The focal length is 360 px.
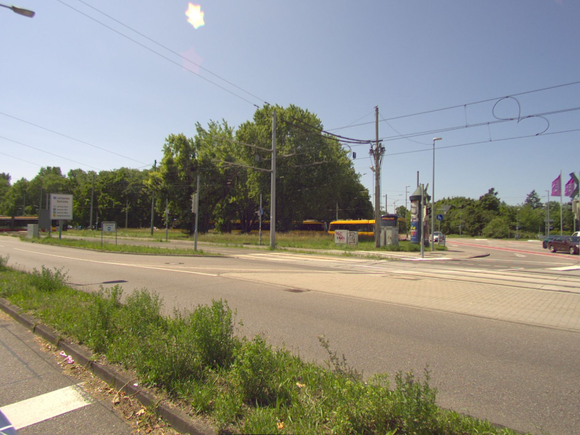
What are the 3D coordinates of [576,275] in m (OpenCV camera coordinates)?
(11.30, 2.24, 15.25)

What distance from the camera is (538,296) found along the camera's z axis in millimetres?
9730

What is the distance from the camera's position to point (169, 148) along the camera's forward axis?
42364mm

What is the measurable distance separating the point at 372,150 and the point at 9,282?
2520 cm

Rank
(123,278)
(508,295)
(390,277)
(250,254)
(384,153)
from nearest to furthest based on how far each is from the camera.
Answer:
(508,295) < (123,278) < (390,277) < (250,254) < (384,153)

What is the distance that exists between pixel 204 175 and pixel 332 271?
3440 centimetres

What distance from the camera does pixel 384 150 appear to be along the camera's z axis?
28270 mm

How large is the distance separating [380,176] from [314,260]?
11606 mm

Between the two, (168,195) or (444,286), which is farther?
(168,195)

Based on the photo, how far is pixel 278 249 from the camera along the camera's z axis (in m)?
26.7

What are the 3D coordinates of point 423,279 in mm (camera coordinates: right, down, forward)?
(4522, 2057, 12723)

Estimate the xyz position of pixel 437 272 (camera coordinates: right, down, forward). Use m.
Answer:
(6.10, 2.23, 15.58)

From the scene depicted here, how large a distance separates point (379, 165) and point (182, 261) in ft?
57.9

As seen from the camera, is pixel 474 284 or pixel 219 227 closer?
pixel 474 284

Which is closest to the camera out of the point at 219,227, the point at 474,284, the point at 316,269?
the point at 474,284

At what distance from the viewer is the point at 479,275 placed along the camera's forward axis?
578 inches

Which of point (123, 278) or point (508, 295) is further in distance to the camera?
point (123, 278)

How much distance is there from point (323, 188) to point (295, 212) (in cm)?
793

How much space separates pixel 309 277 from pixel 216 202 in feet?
124

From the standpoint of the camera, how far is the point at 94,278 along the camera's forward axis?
10355mm

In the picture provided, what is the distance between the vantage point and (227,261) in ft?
58.6

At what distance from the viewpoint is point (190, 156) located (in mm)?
45484

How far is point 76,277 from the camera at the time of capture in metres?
10.6
